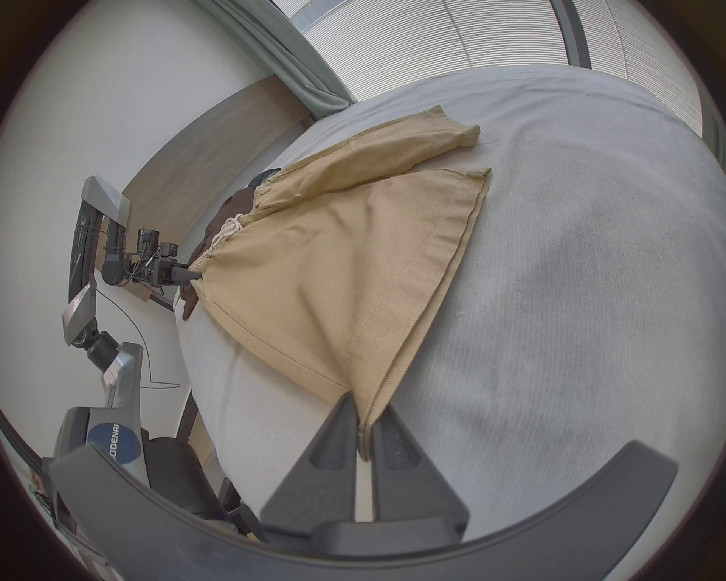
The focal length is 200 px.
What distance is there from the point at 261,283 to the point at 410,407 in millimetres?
197

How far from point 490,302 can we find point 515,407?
60 millimetres

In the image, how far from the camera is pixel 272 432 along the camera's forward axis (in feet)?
0.440

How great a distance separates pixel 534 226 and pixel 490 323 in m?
0.080

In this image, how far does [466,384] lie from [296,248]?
206mm

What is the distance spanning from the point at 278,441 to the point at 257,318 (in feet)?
0.375

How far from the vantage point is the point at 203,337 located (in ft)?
0.945

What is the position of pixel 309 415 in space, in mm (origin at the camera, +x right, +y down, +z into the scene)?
(-38, 91, 127)

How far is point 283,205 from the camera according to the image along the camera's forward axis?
0.273 metres

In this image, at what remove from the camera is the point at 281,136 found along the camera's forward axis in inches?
38.16

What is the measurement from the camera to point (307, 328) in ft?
0.481

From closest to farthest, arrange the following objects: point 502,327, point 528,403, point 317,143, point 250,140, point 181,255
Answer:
point 528,403, point 502,327, point 317,143, point 181,255, point 250,140

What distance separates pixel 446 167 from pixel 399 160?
0.054 m

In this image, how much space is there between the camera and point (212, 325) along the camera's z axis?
28.8 cm

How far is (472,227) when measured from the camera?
0.126 m

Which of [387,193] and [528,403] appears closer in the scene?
[528,403]

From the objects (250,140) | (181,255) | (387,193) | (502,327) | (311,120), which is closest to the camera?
(502,327)

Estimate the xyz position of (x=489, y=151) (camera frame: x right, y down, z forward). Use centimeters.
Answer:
(14.1, -15.6, 16.5)

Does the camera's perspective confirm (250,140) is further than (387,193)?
Yes

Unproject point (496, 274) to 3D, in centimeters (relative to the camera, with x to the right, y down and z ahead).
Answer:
(8.5, -1.1, 10.9)

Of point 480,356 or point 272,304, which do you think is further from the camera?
point 272,304

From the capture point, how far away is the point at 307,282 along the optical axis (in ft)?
0.540

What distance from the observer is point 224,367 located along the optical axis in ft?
0.693
